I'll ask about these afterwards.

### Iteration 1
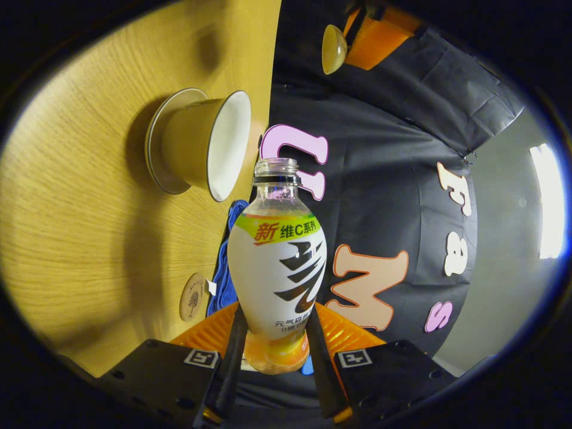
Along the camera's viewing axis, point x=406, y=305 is 54 cm out.
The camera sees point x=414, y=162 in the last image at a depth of 68 cm.
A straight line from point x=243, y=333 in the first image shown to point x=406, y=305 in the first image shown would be 73 cm long.

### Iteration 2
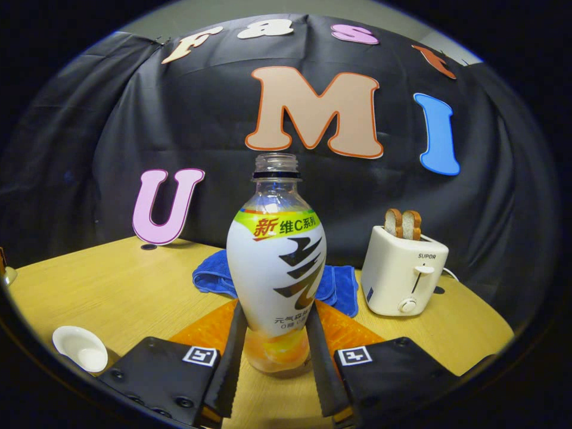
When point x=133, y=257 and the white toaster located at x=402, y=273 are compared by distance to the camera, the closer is the white toaster located at x=402, y=273.
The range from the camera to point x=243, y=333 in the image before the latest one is 10 cm.
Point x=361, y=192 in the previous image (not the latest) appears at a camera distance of 66 cm.
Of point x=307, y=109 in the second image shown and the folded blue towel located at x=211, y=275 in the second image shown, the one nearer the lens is the folded blue towel located at x=211, y=275 in the second image shown.
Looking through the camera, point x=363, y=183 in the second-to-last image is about 66 cm away.
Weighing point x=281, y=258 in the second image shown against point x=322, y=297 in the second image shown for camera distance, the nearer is point x=281, y=258 in the second image shown.
